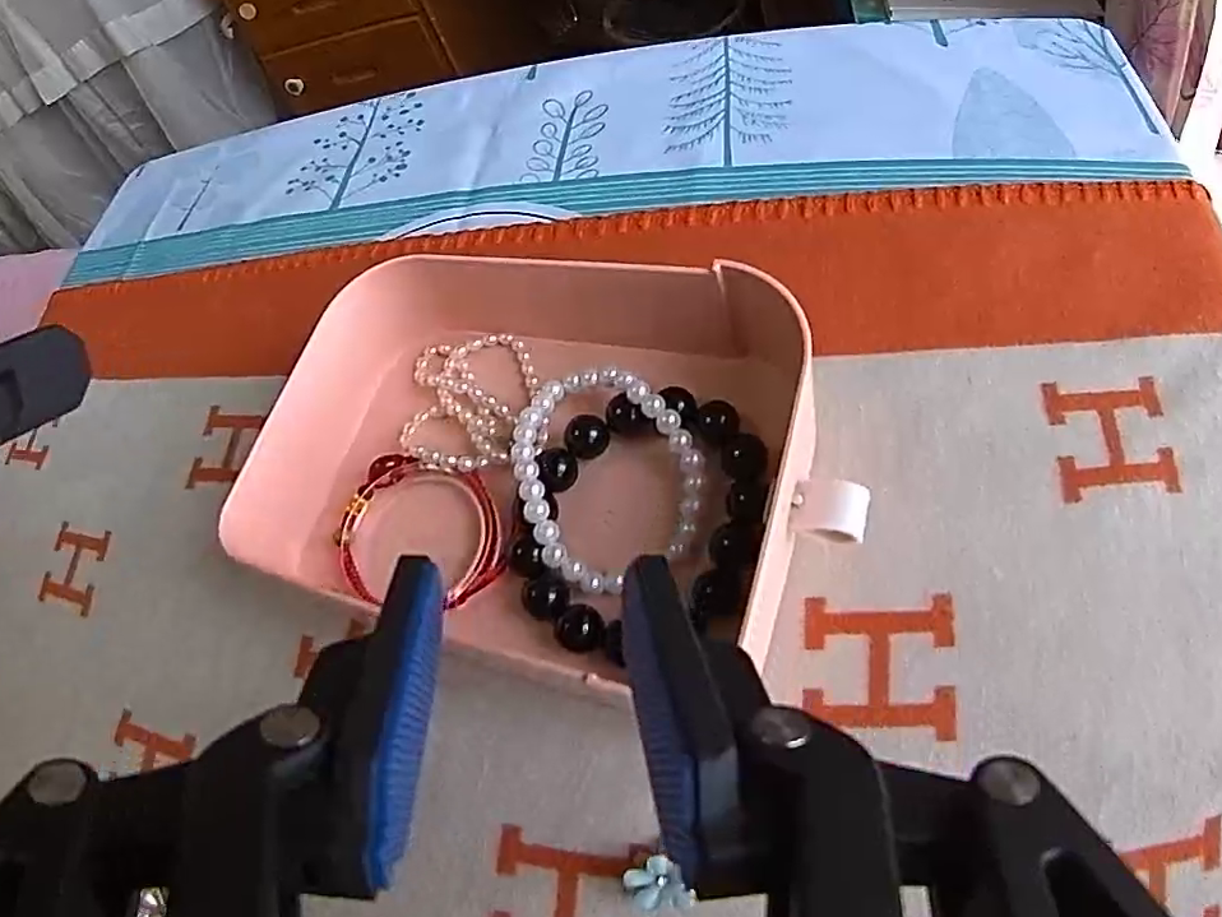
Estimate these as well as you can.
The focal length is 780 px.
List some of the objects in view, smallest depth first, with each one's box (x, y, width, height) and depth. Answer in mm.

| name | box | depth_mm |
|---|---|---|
| blue flower ring | [621, 852, 77, 61] | 172 |
| black bead bracelet | [509, 385, 260, 282] | 214 |
| pink plastic tray | [219, 255, 647, 443] | 255 |
| white pearl bracelet | [510, 366, 195, 228] | 256 |
| red string bracelet | [333, 453, 173, 155] | 278 |
| white pearl bracelet | [399, 333, 137, 140] | 282 |

